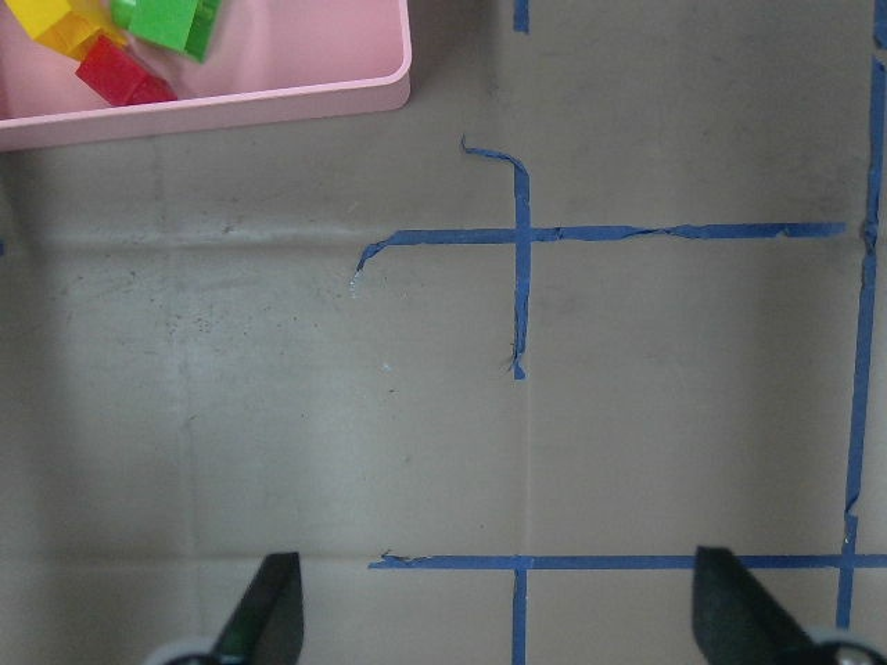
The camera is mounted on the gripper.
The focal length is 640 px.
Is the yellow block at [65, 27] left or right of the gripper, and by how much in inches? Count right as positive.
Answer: -9.6
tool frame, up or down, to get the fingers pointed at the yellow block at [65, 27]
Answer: up
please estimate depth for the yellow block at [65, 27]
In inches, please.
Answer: 15.3
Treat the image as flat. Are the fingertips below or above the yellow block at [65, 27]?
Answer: below
